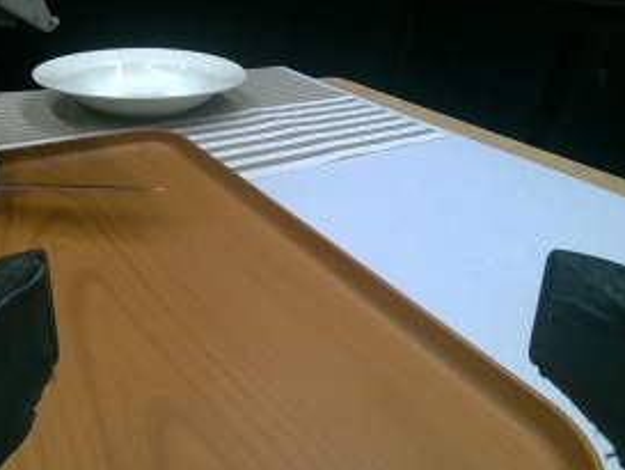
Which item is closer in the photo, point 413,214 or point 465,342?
point 465,342

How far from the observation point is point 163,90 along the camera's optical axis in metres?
0.532

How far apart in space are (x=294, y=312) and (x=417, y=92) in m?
0.936

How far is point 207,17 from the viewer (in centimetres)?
77.9

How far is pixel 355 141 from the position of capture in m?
0.468

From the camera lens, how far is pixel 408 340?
23.3cm

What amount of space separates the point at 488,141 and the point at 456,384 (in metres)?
0.349

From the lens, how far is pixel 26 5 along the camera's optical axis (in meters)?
0.262

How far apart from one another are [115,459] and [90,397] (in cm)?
3.0

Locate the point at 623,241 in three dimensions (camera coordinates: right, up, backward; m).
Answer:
(0.201, -0.004, -0.351)

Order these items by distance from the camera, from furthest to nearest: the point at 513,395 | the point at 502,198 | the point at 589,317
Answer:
the point at 502,198 → the point at 513,395 → the point at 589,317

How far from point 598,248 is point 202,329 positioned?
261 millimetres

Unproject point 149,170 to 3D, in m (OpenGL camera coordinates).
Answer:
(-0.121, 0.048, -0.358)

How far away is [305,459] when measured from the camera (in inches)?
6.83

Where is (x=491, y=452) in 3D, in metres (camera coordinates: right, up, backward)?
(0.063, -0.078, -0.187)

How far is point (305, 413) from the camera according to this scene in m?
0.190

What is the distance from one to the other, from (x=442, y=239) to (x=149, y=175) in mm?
208

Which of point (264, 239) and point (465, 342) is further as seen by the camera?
point (264, 239)

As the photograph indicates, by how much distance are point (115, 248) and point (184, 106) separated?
0.760 ft

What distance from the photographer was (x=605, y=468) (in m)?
0.196

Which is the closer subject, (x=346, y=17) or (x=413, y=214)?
(x=413, y=214)

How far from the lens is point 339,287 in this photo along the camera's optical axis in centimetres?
26.3

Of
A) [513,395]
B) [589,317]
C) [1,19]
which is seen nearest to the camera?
[589,317]
